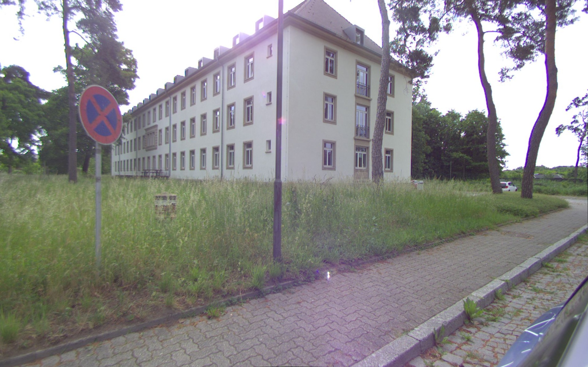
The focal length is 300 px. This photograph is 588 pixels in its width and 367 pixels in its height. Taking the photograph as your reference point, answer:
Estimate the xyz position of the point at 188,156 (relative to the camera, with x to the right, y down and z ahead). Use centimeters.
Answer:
(-1169, -256, 3494)

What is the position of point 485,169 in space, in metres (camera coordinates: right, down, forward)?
(43.20, -2.14, 67.15)

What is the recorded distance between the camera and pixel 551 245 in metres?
6.65

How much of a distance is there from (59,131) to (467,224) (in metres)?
47.7

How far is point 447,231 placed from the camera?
7216mm

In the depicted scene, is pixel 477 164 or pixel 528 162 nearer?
pixel 528 162

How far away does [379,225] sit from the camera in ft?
20.3

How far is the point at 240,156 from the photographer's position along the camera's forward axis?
25.9 meters

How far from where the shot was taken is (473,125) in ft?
215

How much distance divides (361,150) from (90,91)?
24690 millimetres

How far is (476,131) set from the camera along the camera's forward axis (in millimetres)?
66263

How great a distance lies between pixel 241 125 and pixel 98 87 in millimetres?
22890

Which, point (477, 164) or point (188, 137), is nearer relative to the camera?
point (188, 137)

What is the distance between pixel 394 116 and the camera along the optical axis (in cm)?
2934

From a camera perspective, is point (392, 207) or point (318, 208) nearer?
point (318, 208)

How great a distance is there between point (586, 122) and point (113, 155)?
3864 inches

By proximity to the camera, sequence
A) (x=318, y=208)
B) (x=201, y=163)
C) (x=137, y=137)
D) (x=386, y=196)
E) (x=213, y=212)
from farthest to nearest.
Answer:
1. (x=137, y=137)
2. (x=201, y=163)
3. (x=386, y=196)
4. (x=318, y=208)
5. (x=213, y=212)

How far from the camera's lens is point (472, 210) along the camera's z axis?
9.57 meters

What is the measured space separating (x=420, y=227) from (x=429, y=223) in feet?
2.09

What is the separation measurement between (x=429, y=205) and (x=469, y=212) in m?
2.24

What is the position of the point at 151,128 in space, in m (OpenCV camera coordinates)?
(-20.79, -7.46, 45.71)

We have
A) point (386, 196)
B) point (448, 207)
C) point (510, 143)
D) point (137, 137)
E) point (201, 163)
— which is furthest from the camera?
point (510, 143)

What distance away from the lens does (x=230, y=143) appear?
27146 mm
